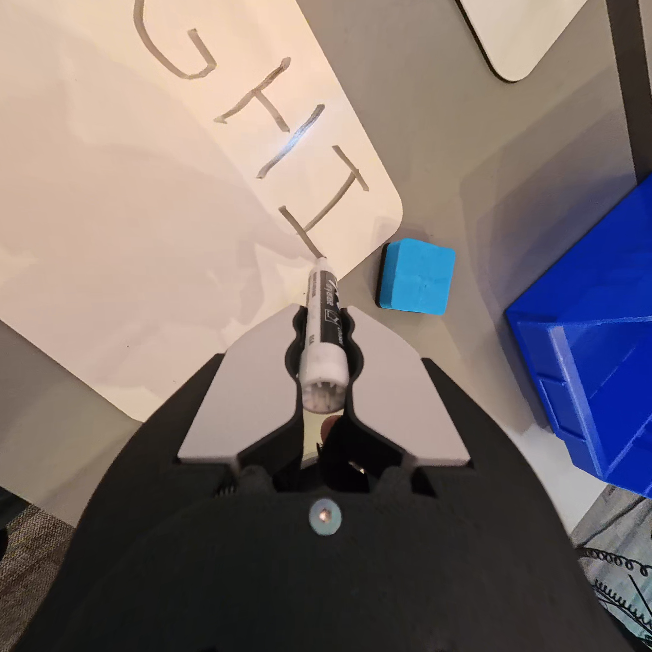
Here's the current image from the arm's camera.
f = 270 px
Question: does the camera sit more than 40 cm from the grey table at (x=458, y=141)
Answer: no

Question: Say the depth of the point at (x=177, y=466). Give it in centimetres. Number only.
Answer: 6

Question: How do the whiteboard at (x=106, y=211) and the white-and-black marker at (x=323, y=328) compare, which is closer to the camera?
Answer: white-and-black marker

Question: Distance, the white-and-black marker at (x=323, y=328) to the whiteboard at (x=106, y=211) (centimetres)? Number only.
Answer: 13

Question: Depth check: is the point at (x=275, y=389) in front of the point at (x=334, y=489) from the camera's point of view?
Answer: yes

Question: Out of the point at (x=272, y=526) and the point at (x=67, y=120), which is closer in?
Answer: point at (x=272, y=526)

